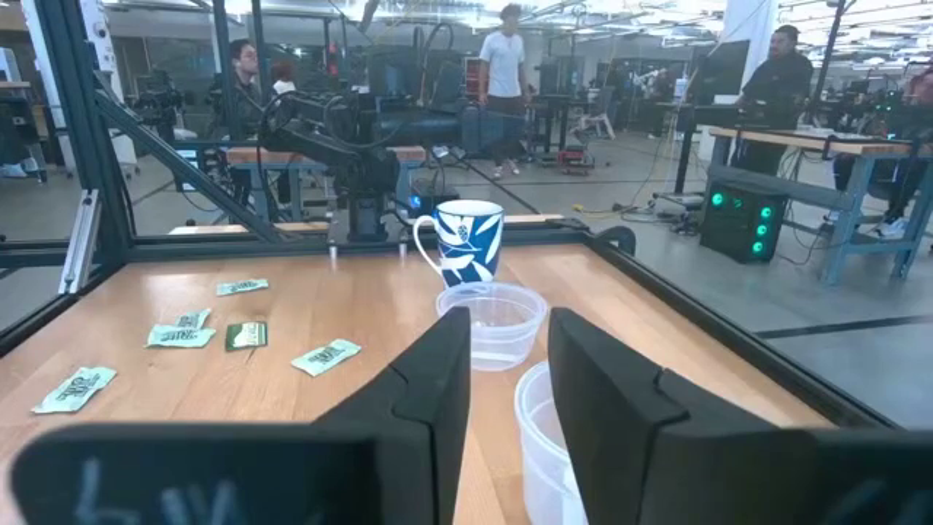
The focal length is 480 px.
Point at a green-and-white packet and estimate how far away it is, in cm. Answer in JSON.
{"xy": [89, 379], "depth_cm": 41.2}
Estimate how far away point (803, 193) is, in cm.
298.6
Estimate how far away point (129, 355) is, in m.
0.454
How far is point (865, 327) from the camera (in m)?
2.328
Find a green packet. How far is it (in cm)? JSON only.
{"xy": [248, 334], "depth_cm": 49.4}
